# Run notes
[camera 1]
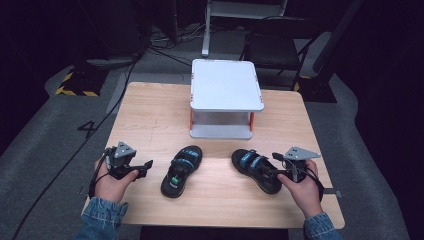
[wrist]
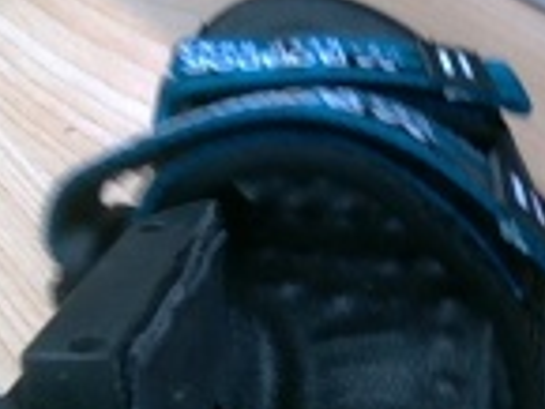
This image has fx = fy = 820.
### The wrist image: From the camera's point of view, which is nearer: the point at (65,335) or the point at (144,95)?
the point at (65,335)

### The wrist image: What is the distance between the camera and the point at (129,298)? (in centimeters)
about 7.8 cm

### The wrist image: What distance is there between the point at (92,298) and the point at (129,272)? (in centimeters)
about 0.6 cm

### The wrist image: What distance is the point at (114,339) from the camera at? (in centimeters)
about 7.1 cm

